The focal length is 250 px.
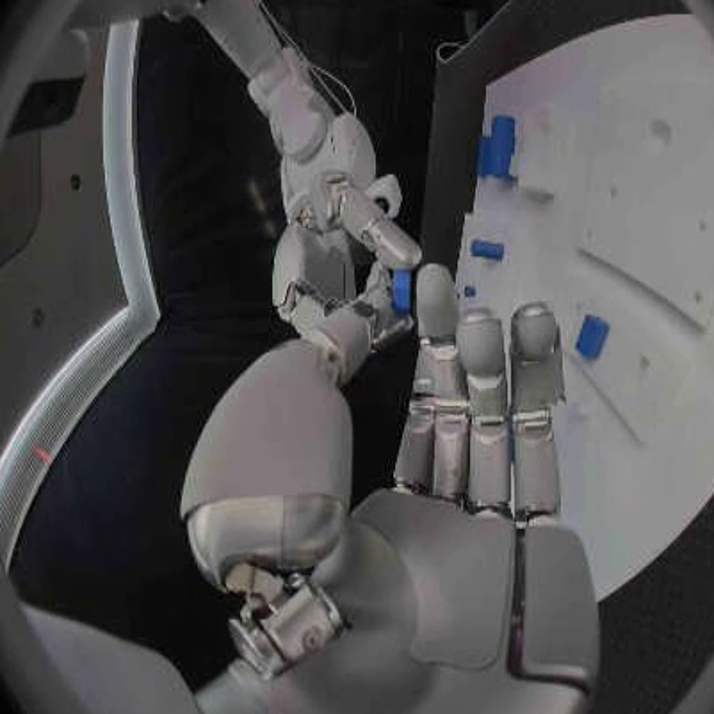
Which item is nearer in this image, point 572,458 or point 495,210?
point 572,458

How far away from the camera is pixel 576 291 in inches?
5.35

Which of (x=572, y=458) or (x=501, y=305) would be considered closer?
(x=572, y=458)

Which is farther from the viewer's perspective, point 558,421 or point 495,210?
point 495,210

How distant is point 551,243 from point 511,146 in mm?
105

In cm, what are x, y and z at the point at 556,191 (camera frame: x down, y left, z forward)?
(-12.0, -17.3, 14.4)

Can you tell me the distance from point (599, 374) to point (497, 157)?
0.692 feet

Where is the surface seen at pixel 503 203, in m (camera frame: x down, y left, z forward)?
(-0.154, -0.177, 0.236)

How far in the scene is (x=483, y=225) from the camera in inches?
11.18

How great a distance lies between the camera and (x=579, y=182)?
4.54 inches

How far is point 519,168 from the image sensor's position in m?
0.180

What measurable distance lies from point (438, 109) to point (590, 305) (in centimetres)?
54.3

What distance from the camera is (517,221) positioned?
0.212 m

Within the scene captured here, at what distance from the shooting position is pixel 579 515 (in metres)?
0.122

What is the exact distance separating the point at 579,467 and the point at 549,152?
22.4 cm

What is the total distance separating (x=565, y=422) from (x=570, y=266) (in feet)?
0.355

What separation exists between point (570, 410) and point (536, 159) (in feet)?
0.624

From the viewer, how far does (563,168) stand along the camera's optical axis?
128mm

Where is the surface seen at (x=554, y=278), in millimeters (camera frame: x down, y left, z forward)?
(-57, -174, 161)

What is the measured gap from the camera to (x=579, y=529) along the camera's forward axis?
0.389 feet

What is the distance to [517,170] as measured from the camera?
0.186 meters
